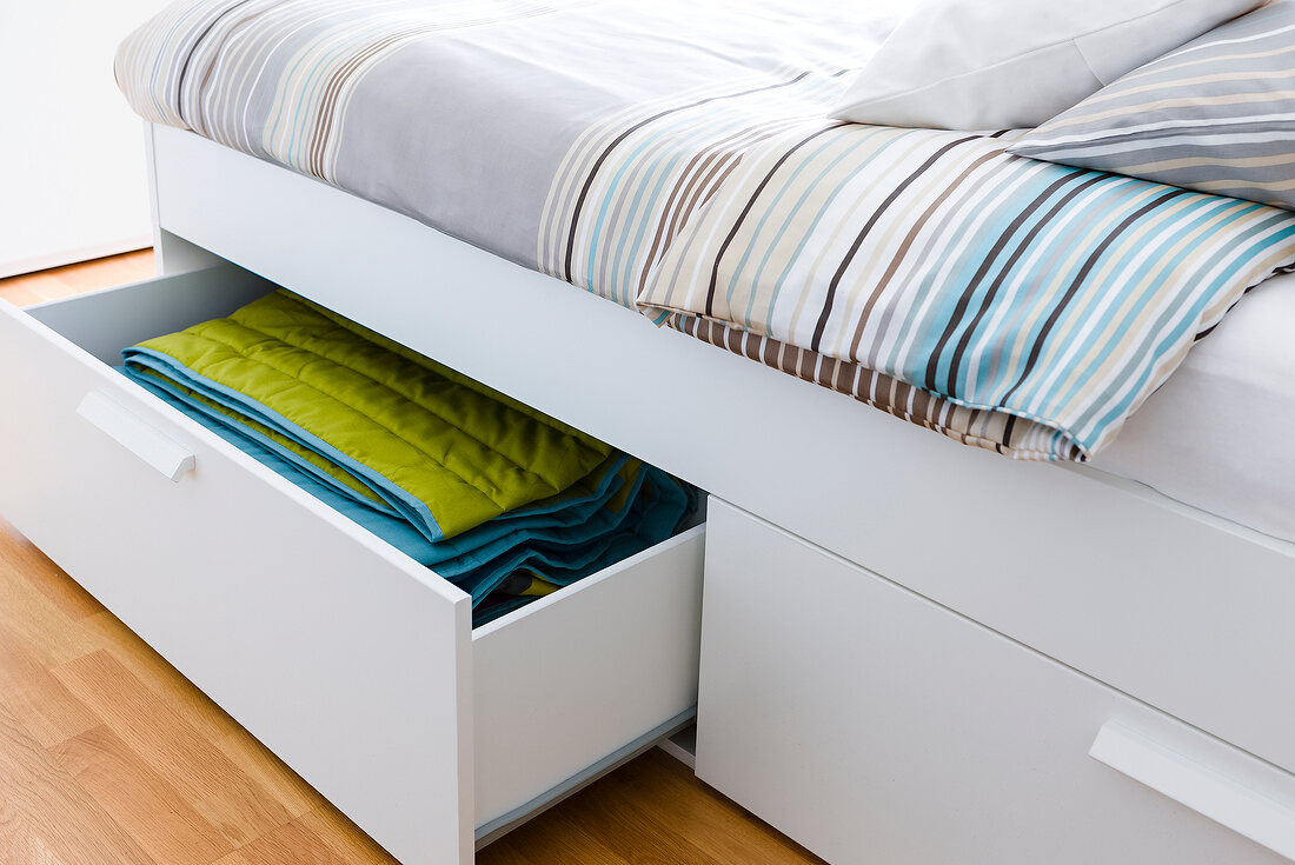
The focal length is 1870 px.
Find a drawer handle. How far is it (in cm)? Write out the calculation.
Position in the image: (137, 437)
Edges: (81, 400), (188, 472)
Size in the image = sqrt((188 - 81)^2 + (472 - 400)^2) = 129 px
Actual size: about 16.3 cm
Depth = focal length * actual size / size in the image = 1870 * 16.3 / 129 = 236.3 cm
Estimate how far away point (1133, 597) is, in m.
1.93
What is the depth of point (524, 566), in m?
2.35
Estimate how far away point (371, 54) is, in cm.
250.4
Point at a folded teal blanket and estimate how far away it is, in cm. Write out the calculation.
Position in the image: (386, 481)
Edges: (126, 350), (643, 547)
Size in the image = sqrt((643 - 126)^2 + (547 - 350)^2) = 553 px
Actual size: about 73.8 cm
Depth = focal length * actual size / size in the image = 1870 * 73.8 / 553 = 249.6 cm
